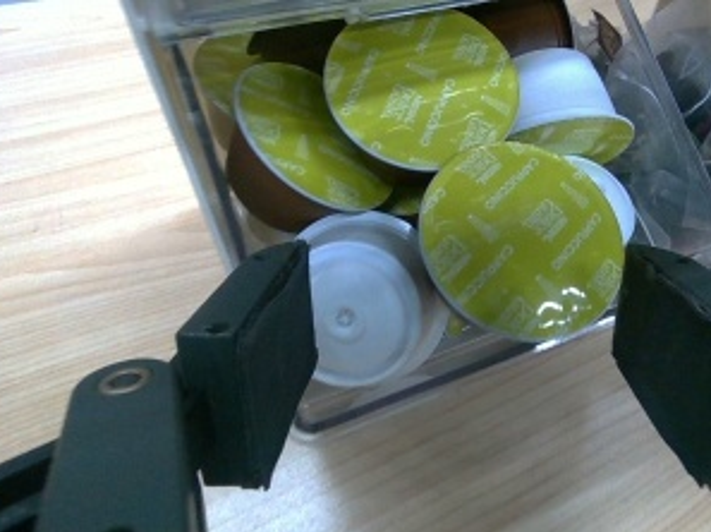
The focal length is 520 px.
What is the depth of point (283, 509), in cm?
17.0
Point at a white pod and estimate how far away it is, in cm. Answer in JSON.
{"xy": [365, 293], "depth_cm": 12.9}
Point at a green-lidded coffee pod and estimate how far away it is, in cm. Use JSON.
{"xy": [523, 238], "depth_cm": 12.7}
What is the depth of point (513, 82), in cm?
14.5
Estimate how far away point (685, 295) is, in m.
0.085
